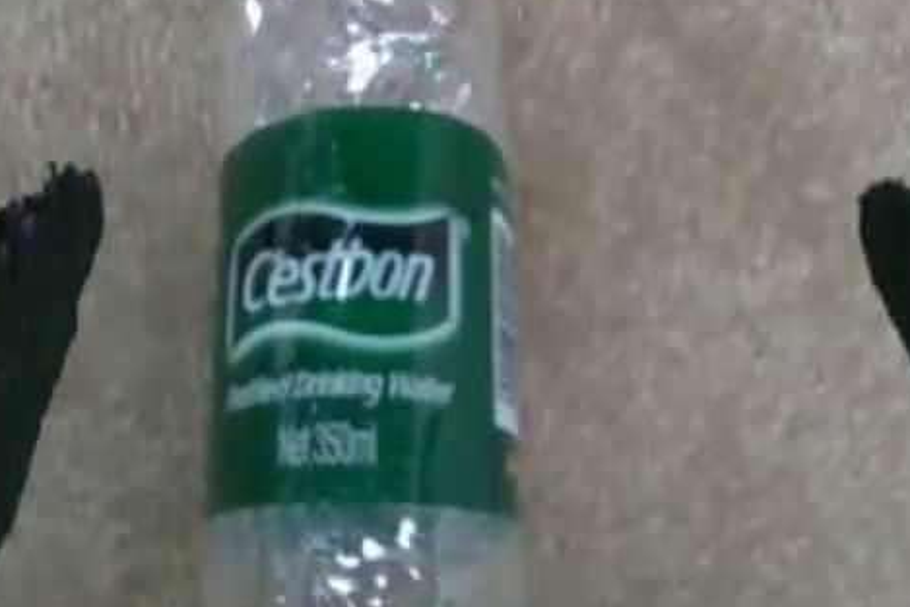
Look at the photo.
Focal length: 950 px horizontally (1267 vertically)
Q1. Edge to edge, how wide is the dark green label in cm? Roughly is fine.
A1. 6

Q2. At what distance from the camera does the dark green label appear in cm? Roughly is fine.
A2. 17

